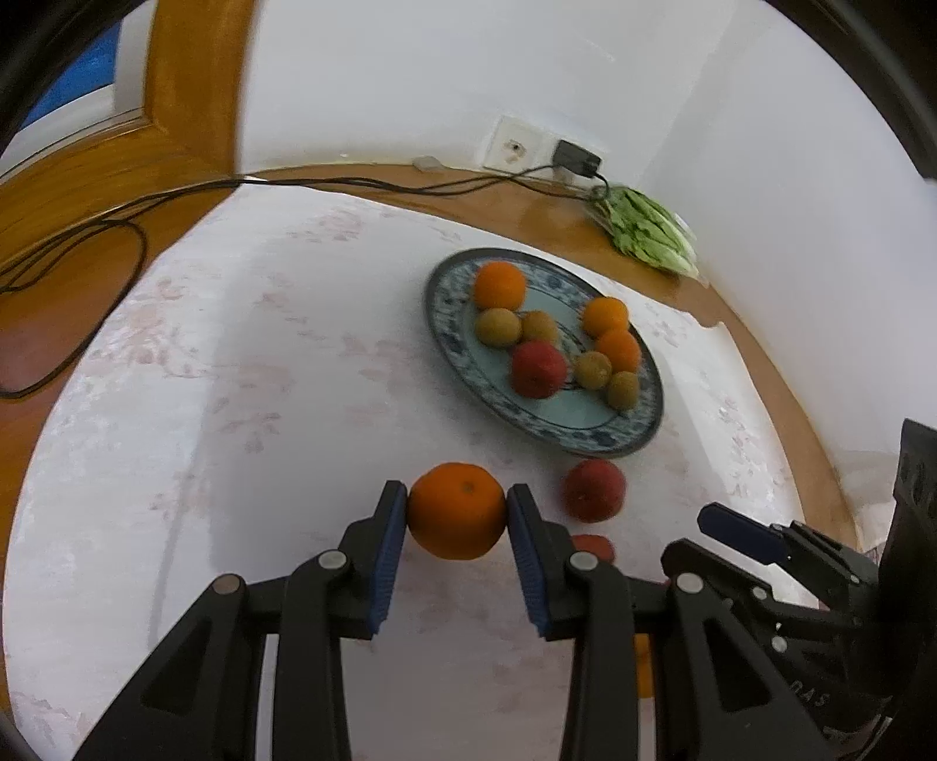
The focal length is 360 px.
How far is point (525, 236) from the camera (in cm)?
34.8
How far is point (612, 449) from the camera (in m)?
0.182
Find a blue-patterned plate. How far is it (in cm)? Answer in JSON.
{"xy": [574, 421], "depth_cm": 19.9}
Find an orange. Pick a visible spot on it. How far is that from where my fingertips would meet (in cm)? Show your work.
Where the fingertips would meet: at (453, 494), depth ≈ 13.1 cm
Orange: at (457, 511), depth ≈ 11.1 cm
Ahead = object depth − fingertip depth = 11.1 − 13.1 = -2.0 cm
Right of the fingertips ≈ 0.1 cm
Down from the fingertips ≈ 0.1 cm
Straight-line distance = √(ahead² + right² + down²) = √((-2.0)² + 0.1² + 0.1²) = 2.0 cm
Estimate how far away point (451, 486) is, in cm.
11.6
